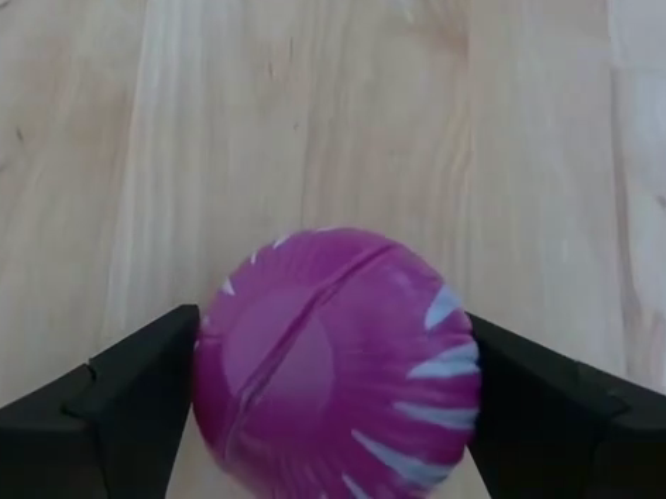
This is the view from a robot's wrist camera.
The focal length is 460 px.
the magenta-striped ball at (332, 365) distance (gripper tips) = 1.3 inches
